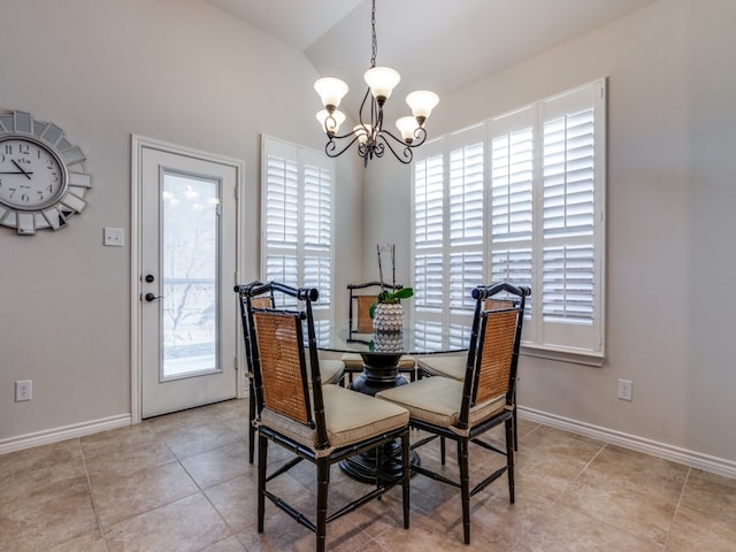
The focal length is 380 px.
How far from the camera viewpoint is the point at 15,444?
93.3 inches

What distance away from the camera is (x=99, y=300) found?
2.68m

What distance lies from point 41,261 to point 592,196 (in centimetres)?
363

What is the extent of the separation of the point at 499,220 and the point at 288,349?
2.23 m

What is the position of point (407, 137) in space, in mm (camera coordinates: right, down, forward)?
(262, -917, 2541)

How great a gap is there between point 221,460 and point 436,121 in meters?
3.22

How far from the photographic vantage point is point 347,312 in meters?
4.16

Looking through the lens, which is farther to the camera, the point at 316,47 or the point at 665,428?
the point at 316,47

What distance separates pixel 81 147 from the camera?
2.58 meters

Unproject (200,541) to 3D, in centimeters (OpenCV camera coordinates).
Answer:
(-69, 110, 159)

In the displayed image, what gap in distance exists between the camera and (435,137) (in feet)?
11.7

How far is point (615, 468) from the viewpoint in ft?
7.22

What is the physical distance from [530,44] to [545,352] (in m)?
2.29

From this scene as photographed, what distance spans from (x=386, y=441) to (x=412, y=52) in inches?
125

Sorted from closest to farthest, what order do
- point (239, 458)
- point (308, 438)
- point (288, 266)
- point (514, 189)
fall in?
point (308, 438), point (239, 458), point (514, 189), point (288, 266)

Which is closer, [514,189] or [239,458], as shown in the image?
[239,458]

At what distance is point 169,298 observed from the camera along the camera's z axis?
9.87 ft

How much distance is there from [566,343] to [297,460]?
202cm

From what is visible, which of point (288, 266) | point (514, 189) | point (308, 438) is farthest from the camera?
point (288, 266)

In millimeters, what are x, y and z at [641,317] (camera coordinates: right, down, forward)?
(1719, 264, 2418)

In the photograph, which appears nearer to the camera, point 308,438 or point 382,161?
point 308,438

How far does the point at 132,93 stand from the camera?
279cm

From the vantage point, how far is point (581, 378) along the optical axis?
2686 mm
